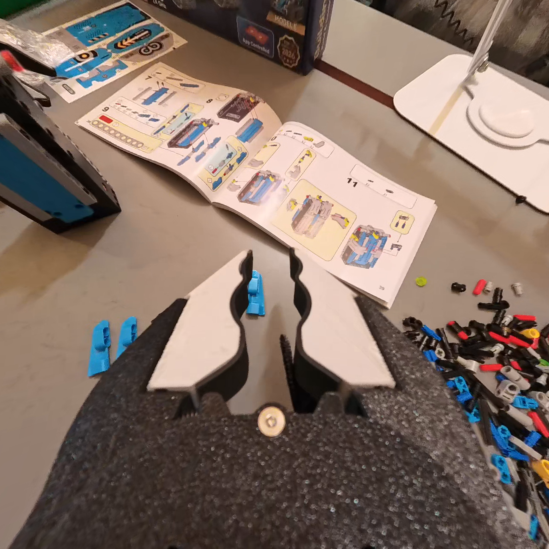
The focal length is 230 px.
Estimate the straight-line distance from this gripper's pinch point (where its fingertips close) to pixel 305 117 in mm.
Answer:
206

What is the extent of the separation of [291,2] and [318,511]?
0.373 meters

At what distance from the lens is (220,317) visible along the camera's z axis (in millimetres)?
84

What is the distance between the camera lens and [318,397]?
75 millimetres

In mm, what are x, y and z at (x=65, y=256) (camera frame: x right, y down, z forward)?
(-178, -15, 196)

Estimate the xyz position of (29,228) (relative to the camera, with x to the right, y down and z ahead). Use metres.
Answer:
(-0.216, -0.040, 0.203)

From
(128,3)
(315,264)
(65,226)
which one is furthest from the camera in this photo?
(128,3)

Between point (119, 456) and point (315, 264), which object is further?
point (315, 264)

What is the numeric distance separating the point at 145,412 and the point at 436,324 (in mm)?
216

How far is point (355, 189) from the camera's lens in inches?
9.04

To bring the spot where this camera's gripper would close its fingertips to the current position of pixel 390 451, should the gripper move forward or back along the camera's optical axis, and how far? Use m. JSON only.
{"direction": "back", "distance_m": 0.106}

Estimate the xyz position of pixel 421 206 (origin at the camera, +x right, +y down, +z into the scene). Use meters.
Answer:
(0.145, -0.067, 0.228)

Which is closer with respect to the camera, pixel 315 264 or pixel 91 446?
pixel 91 446

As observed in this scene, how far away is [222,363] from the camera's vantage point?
68 millimetres

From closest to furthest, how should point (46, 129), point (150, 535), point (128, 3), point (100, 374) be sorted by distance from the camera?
point (150, 535) < point (46, 129) < point (100, 374) < point (128, 3)

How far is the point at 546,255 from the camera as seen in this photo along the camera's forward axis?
220 millimetres

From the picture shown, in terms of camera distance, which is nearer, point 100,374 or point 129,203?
point 100,374

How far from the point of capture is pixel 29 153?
137 mm

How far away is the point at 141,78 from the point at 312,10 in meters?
0.201

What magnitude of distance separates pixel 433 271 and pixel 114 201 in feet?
0.967

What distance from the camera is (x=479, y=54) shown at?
0.263 metres

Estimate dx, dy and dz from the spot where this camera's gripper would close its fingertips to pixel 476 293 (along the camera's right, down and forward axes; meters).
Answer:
(0.177, 0.031, 0.048)

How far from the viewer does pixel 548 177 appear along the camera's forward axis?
24.9 cm

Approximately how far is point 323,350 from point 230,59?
37.9 cm

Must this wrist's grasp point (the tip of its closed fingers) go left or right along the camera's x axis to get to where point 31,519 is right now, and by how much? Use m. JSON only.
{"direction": "left", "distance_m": 0.043}

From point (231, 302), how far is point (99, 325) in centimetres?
14.7

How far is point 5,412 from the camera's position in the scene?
15.6 centimetres
